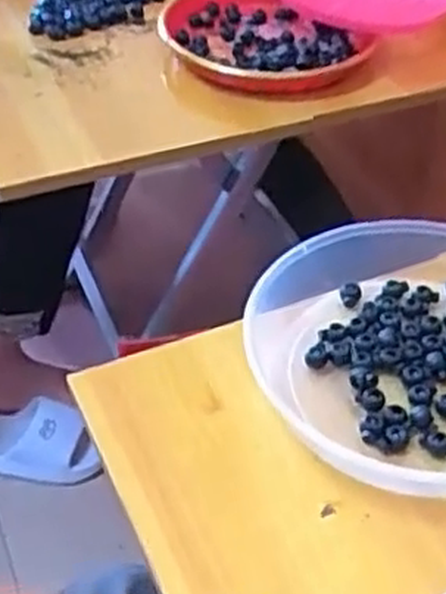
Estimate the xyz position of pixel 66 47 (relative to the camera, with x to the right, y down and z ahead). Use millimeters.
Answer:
(-162, -259, 943)

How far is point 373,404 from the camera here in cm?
54.7

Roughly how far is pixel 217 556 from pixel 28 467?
701 millimetres

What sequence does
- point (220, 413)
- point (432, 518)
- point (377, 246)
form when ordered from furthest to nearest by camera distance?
1. point (377, 246)
2. point (220, 413)
3. point (432, 518)

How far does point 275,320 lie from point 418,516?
0.18 metres

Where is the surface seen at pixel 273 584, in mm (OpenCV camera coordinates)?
(29, 169, 500)

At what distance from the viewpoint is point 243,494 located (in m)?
0.53

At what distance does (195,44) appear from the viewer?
91.2cm

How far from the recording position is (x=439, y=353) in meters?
0.57

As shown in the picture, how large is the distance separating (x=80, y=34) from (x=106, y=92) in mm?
91

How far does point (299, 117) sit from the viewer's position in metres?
0.84

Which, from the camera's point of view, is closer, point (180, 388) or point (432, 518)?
point (432, 518)

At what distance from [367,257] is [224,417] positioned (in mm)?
168

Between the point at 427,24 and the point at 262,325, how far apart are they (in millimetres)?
471

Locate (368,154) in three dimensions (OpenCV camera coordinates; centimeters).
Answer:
(22.2, -21.6, 132.2)

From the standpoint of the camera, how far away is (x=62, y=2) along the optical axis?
995mm

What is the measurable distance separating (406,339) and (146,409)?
7.14 inches

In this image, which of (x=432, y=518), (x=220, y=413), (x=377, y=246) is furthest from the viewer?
(x=377, y=246)

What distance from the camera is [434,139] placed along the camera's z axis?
1303mm

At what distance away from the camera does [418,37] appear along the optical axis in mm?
928

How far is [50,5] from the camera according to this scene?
98.8cm

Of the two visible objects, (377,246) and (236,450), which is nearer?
(236,450)
